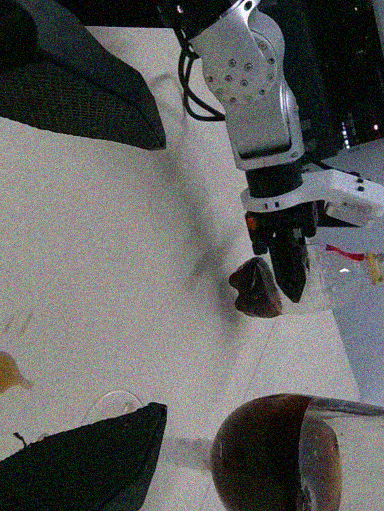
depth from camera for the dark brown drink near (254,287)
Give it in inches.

From the viewpoint of this photo, the dark brown drink near (254,287) is 15.1 inches away.

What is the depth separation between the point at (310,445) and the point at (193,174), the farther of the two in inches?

In this image, the point at (193,174) is behind the point at (310,445) by roughly 9.1 inches.

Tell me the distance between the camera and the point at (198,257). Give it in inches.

The point at (198,257) appears at a camera distance of 15.2 inches.

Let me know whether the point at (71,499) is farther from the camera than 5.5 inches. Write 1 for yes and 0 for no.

0

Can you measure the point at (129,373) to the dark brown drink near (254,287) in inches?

The segment joining the point at (129,373) and the dark brown drink near (254,287) has a length of 6.2 inches.

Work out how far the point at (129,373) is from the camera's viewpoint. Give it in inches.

In this image, the depth of the point at (129,373) is roughly 11.0 inches.

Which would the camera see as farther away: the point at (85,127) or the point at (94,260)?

Between the point at (85,127) and the point at (94,260), the one lying at greater depth is the point at (94,260).

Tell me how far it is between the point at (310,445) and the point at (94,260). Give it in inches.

Straight-line distance, the point at (310,445) to the point at (94,260): 6.9 inches.

